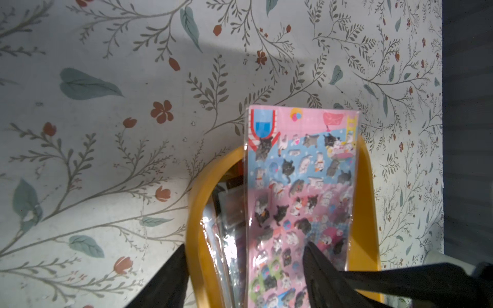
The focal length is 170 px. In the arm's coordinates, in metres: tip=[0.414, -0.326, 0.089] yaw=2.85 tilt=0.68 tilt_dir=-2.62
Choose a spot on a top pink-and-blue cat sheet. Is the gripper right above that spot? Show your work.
Top pink-and-blue cat sheet: at (301, 173)
Going straight down, the gripper lands at: (243, 248)
Error right in the picture ≈ 0.037 m
Error up in the picture ≈ 0.039 m
Picture right, in the arm's axes = (cos(yaw), sin(yaw)) = (cos(2.85), sin(2.85)) = (-0.958, 0.287)
Picture up, in the arm's axes = (-sin(yaw), cos(yaw)) = (-0.287, -0.958)
Move = error right × picture right + error up × picture up = 0.037 × (-0.958, 0.287) + 0.039 × (-0.287, -0.958) = (-0.047, -0.027) m
Goal = tip + move = (0.414, -0.326) + (-0.047, -0.027) = (0.367, -0.353) m
Length of the move = √((-0.047)² + (-0.027)²) = 0.054 m
Lined up (within 0.02 m)? 0.054 ≥ 0.02, so no
